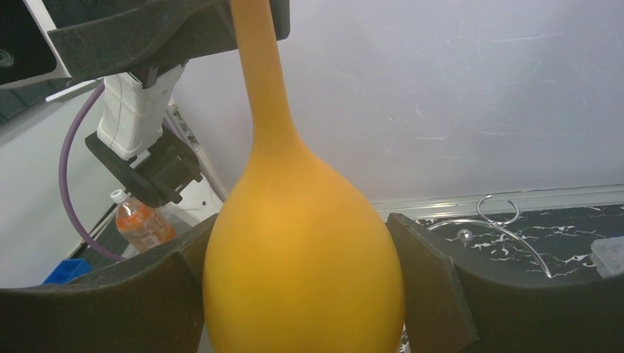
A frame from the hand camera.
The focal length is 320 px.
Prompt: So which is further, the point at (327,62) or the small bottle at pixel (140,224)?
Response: the small bottle at pixel (140,224)

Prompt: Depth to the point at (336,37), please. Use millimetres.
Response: 579 mm

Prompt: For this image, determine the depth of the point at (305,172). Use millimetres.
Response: 98 mm

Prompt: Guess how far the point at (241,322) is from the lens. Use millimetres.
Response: 94 mm

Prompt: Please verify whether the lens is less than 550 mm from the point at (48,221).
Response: no

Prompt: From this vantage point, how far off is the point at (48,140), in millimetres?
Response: 1287 mm

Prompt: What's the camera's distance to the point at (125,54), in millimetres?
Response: 131 mm

